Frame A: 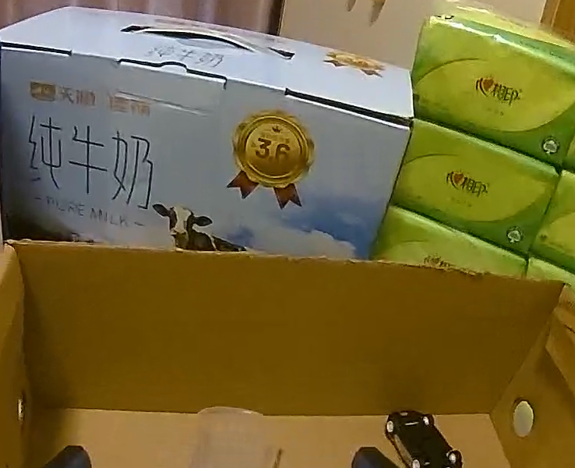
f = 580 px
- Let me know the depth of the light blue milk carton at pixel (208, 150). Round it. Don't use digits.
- thirty-three centimetres
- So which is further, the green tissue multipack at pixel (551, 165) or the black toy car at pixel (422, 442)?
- the green tissue multipack
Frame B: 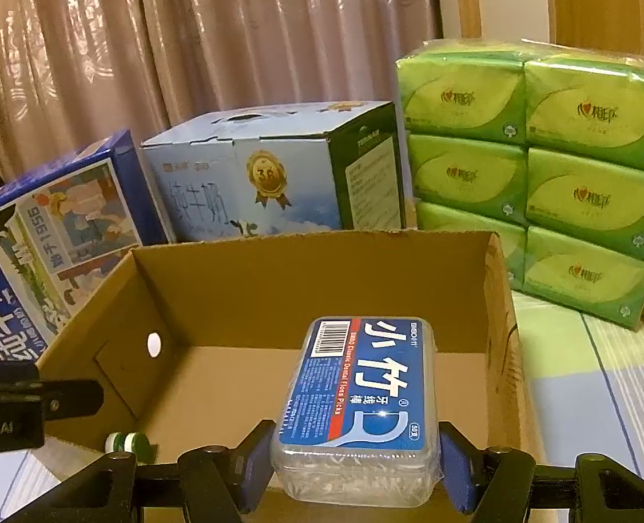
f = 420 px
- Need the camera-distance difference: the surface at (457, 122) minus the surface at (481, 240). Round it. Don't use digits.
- eight centimetres
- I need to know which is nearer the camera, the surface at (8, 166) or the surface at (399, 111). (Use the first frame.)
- the surface at (399, 111)
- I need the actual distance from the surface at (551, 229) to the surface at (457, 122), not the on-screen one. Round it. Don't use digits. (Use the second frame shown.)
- thirteen centimetres
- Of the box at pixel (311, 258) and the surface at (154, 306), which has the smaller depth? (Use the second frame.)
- the box at pixel (311, 258)
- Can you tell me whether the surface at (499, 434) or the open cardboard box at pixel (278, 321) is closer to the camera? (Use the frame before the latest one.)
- the open cardboard box at pixel (278, 321)
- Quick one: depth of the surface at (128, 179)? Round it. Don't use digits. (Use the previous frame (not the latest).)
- thirty-five centimetres
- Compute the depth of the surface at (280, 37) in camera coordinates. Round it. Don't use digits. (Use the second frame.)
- one hundred sixteen centimetres
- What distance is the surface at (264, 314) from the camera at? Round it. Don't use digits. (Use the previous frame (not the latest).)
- thirty-one centimetres
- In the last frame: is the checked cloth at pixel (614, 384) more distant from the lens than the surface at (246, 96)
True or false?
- false
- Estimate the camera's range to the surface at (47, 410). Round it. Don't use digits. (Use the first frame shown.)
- thirty-three centimetres
